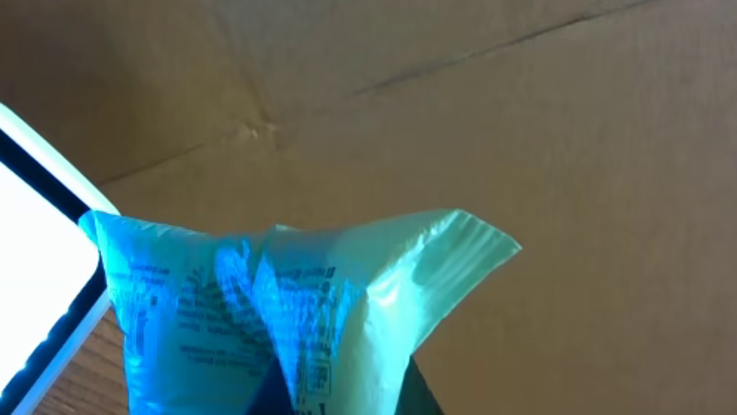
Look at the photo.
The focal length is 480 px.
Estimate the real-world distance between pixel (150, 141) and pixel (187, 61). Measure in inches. The real-world distance between pixel (150, 141) and pixel (187, 61) is approximately 2.0 in.
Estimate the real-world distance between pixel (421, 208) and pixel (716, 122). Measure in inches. The real-world distance between pixel (421, 208) and pixel (716, 122) is approximately 5.0 in.
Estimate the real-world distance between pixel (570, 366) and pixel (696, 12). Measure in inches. The real-world distance between pixel (570, 366) and pixel (696, 12) is approximately 9.7 in.
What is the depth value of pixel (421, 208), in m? The estimated depth of pixel (421, 208) from the camera is 0.241 m.
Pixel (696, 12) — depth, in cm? From the viewpoint of this photo, pixel (696, 12) is 16.9 cm away.
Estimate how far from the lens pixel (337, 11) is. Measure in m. Along the camera's viewing axis, pixel (337, 11) is 0.174 m out.
